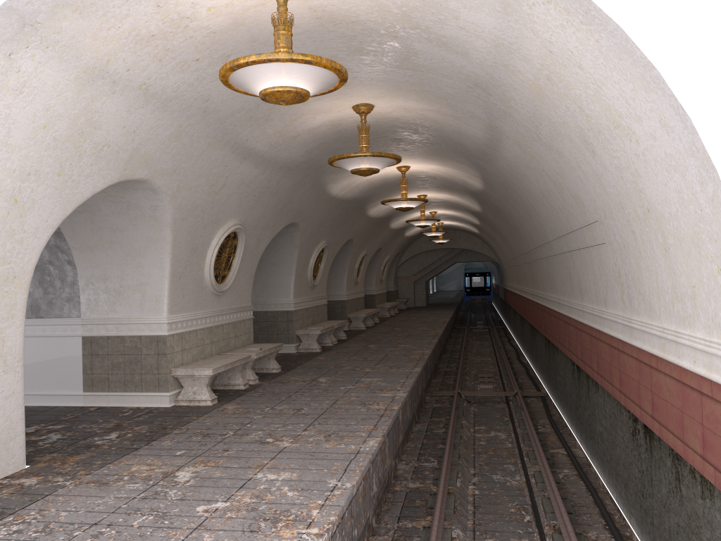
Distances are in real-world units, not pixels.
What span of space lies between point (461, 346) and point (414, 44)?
59.2 feet

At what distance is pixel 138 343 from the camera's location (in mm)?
8567

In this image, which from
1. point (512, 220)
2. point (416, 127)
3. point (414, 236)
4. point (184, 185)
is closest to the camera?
point (184, 185)

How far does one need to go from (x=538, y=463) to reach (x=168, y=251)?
227 inches

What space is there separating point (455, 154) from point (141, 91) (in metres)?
6.35

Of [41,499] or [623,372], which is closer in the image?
[41,499]

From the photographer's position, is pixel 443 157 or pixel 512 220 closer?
pixel 443 157

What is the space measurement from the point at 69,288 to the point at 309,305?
24.9 feet

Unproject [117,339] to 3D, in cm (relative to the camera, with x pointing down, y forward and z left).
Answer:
(96, 863, 335)

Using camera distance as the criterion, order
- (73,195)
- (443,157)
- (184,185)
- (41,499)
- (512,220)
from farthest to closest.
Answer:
(512,220), (443,157), (184,185), (73,195), (41,499)

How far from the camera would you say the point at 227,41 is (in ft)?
18.9

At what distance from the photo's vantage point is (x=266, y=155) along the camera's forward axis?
915 centimetres

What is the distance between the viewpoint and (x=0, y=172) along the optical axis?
5077 mm

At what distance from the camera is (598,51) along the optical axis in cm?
382

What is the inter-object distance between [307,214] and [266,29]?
24.9ft

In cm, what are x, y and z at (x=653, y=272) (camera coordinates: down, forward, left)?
(1, 496, -232)

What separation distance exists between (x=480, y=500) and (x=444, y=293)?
51.6 meters

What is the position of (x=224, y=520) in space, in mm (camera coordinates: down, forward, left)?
(1751, 4379, 956)

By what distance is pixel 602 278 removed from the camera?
699 cm

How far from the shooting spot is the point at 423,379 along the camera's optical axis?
11.7 m

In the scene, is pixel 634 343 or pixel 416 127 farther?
pixel 416 127

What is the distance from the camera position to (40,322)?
8.83 m

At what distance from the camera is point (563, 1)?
11.9 ft
